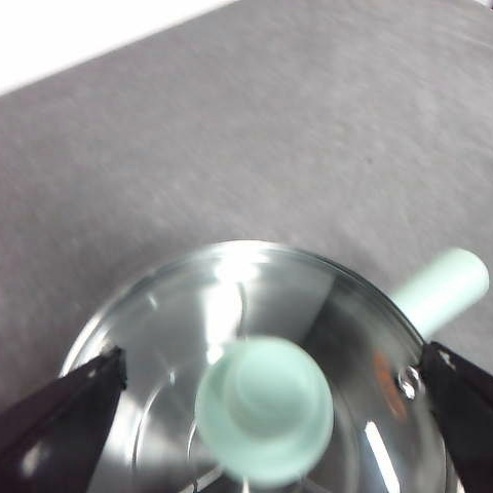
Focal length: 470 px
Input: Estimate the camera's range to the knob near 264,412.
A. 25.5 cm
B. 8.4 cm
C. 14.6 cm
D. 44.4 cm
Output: C. 14.6 cm
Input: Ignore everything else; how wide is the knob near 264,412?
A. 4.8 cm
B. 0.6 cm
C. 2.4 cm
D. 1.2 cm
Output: A. 4.8 cm
